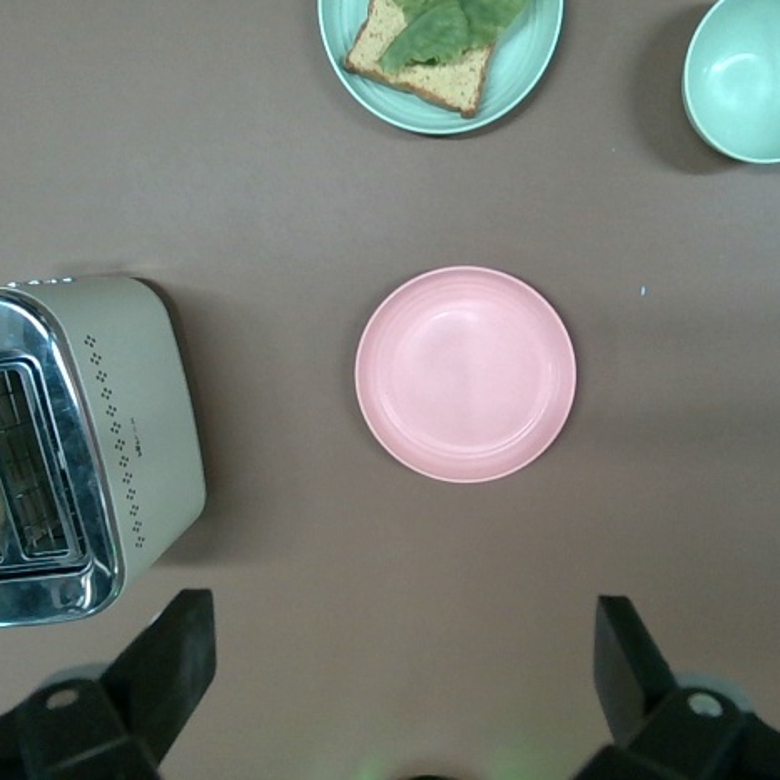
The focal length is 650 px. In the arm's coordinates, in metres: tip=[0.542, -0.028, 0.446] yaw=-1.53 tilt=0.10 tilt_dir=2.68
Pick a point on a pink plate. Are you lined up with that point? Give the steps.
Pink plate: pixel (465, 373)
Spot straight below the gripper: (457, 370)
Offset right in the picture ~ 0.007 m
Offset up in the picture ~ -0.002 m
Picture right, in the arm's axes = (cos(yaw), sin(yaw)) = (cos(-1.53), sin(-1.53)) = (0.041, -0.999)
Picture up, in the arm's axes = (-sin(yaw), cos(yaw)) = (0.999, 0.041)
Move = offset right * picture right + offset up * picture up = 0.007 * (0.041, -0.999) + (-0.002) * (0.999, 0.041) = (-0.002, -0.007) m
Target = tip + move = (0.542, -0.028) + (-0.002, -0.007) = (0.540, -0.035) m
Distance to move = sqrt((-0.002)**2 + (-0.007)**2) = 0.007 m
Lined up (within 0.02 m)? 0.007 < 0.02, so yes
